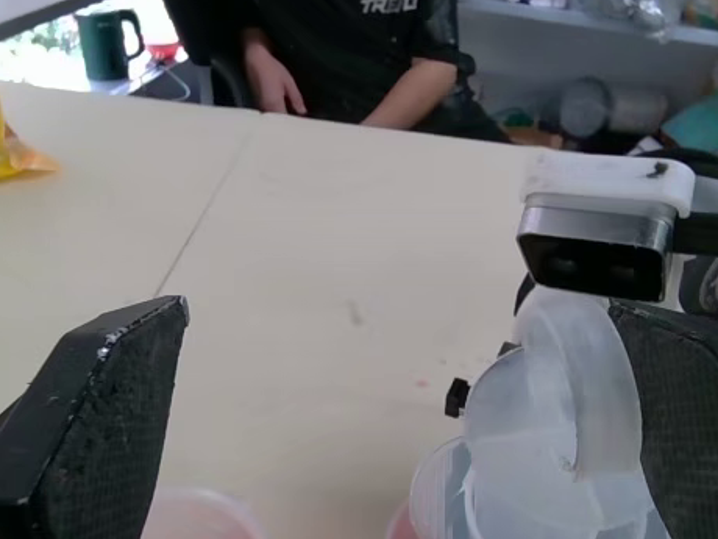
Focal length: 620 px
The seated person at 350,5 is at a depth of 38.7 in.
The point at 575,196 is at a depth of 6.7 in.
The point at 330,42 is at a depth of 40.0 in.
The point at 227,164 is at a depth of 23.7 in.
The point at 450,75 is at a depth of 41.6 in.
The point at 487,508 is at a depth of 6.9 in.
